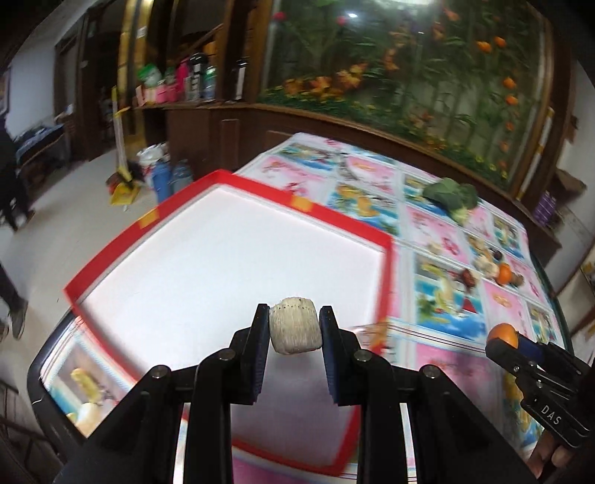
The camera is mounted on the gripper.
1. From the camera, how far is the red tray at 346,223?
about 273 mm
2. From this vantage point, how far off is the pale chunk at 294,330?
about 100 mm
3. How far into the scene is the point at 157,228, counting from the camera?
about 223 mm
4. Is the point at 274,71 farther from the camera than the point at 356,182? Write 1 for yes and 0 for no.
1
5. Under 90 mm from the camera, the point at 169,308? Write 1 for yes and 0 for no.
0
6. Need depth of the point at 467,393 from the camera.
about 145 mm
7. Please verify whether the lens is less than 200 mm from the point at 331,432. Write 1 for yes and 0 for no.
1
